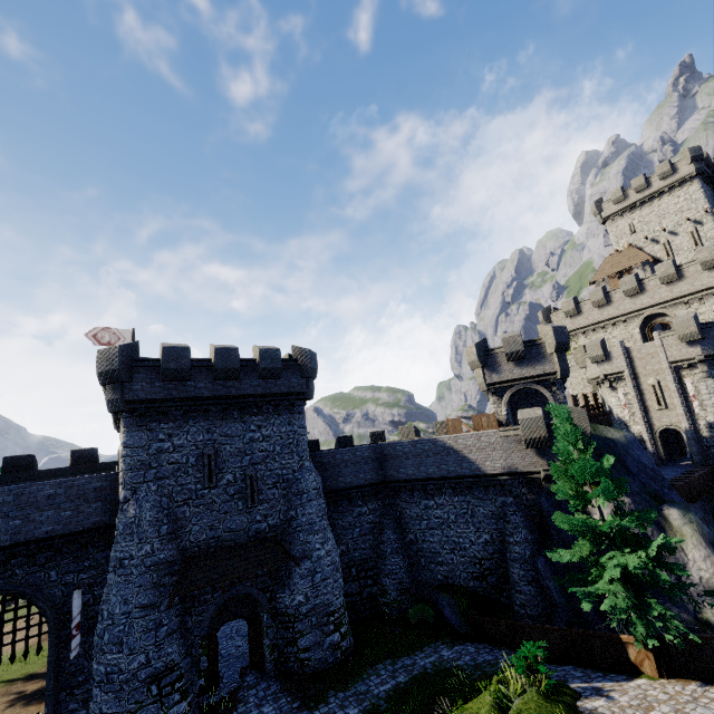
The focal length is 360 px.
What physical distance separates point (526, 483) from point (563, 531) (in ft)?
9.65

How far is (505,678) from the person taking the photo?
12281 millimetres

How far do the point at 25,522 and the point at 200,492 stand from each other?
781 cm

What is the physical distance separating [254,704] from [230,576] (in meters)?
5.42

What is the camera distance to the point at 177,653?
631 inches

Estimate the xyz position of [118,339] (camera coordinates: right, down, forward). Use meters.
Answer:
(-17.43, -1.27, 26.12)

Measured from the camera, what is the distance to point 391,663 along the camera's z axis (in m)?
17.9

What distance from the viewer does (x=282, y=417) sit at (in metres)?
21.9

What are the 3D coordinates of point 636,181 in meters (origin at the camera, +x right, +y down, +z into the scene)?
(35.45, -22.29, 45.28)

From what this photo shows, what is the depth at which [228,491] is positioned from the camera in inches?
760

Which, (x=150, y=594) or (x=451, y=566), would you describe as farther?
(x=451, y=566)

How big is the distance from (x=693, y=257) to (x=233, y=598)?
5636cm

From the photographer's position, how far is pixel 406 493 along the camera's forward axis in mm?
24891

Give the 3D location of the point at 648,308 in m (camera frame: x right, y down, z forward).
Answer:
(28.42, -4.73, 34.78)

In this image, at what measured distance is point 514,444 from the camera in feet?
71.2

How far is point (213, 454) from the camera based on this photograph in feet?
63.3

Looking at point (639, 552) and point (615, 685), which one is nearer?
point (615, 685)

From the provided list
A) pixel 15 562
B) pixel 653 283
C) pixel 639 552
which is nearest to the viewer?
pixel 639 552

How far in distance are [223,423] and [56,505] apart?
8570 mm

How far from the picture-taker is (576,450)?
16719 millimetres

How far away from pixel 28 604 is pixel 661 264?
52646 millimetres

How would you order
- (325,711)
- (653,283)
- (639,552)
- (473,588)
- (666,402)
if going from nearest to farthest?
(639,552) < (325,711) < (473,588) < (666,402) < (653,283)

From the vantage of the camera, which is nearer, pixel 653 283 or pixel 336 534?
pixel 336 534
